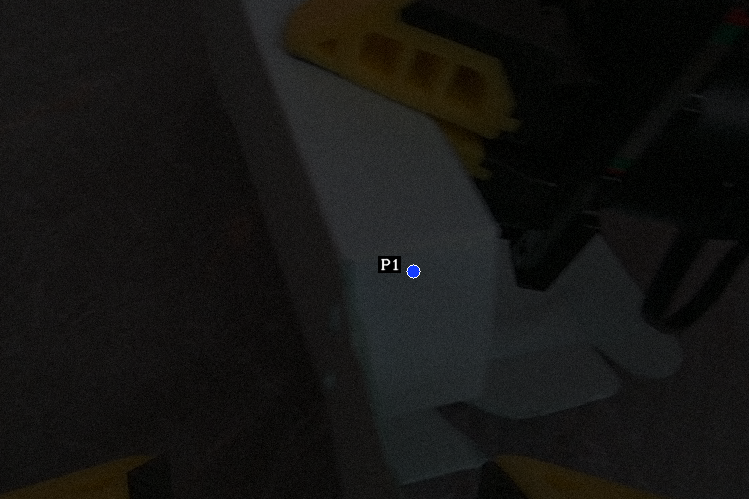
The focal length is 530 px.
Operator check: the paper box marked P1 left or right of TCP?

right

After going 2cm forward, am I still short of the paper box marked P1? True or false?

True.

